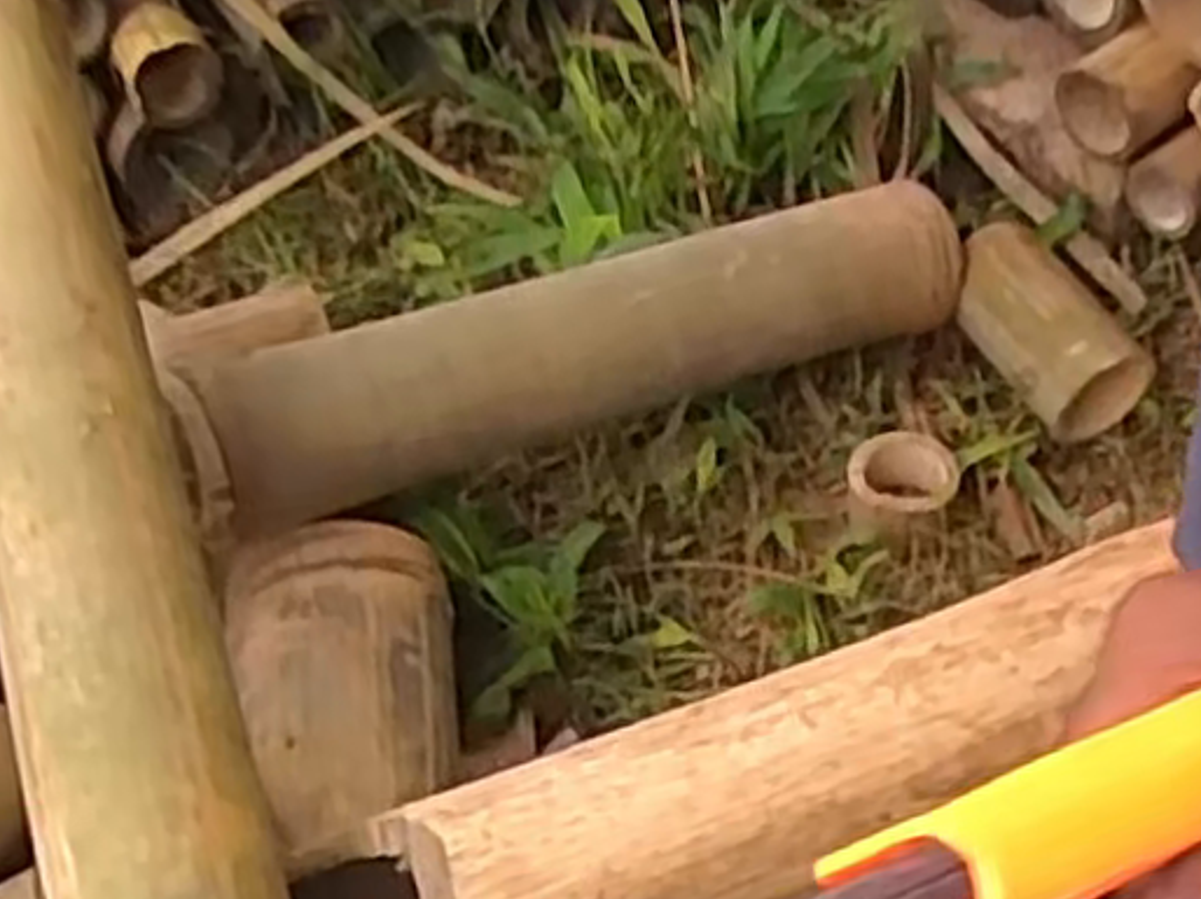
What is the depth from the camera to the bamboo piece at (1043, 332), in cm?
75.3
